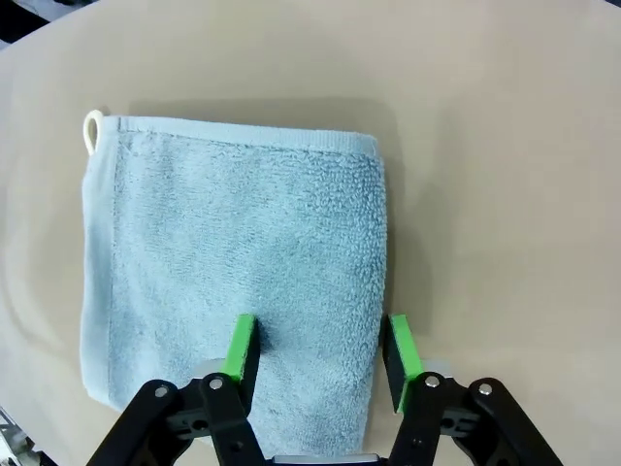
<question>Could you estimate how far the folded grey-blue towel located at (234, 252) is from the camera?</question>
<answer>Its depth is about 0.143 meters.</answer>
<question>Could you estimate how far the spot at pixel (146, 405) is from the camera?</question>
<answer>Its depth is about 0.087 meters.</answer>
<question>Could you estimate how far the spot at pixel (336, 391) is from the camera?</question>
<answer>Its depth is about 0.140 meters.</answer>
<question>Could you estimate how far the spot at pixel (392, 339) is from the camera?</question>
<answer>Its depth is about 0.124 meters.</answer>
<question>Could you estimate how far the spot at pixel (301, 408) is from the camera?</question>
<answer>Its depth is about 0.147 meters.</answer>
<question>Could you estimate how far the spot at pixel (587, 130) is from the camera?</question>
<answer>Its depth is about 0.107 meters.</answer>
